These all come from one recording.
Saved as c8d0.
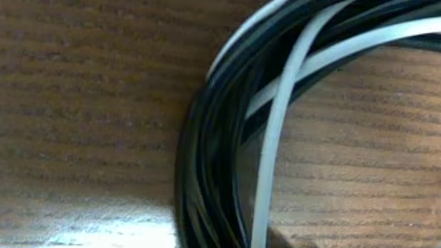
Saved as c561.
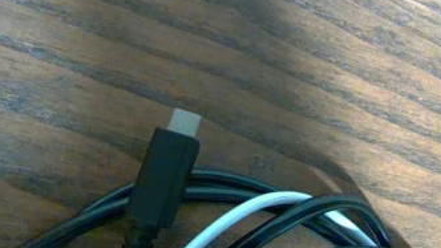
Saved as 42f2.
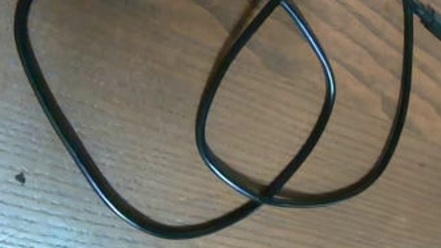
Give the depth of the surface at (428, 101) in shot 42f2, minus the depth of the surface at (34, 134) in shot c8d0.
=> 0.157 meters
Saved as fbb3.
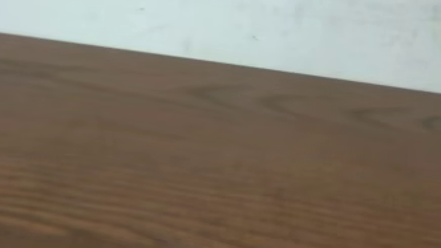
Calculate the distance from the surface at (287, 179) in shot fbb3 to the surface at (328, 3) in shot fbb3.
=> about 0.275 meters
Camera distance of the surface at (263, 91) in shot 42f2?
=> about 0.214 meters
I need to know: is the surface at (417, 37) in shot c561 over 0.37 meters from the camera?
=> no
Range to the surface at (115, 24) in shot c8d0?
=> about 0.094 meters
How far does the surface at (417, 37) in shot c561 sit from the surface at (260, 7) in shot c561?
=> about 0.060 meters
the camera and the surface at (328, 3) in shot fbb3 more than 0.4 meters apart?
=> yes
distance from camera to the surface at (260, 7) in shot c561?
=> about 0.131 meters
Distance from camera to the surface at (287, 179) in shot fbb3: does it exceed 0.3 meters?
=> yes
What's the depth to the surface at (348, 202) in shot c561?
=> about 0.122 meters
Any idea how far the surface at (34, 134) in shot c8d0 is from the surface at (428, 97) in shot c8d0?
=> about 0.100 meters
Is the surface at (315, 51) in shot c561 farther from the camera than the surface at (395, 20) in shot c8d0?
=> yes
